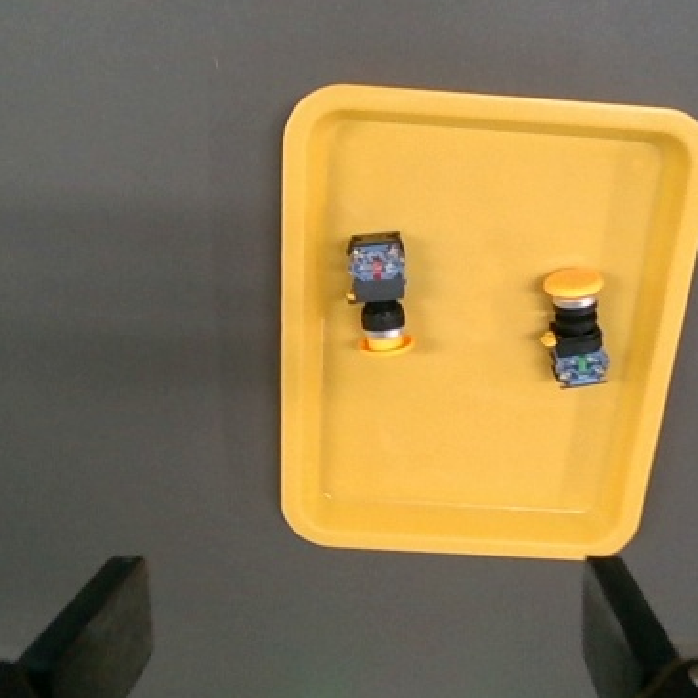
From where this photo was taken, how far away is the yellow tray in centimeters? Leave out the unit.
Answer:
56.0
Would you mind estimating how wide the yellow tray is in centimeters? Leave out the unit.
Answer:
26.8
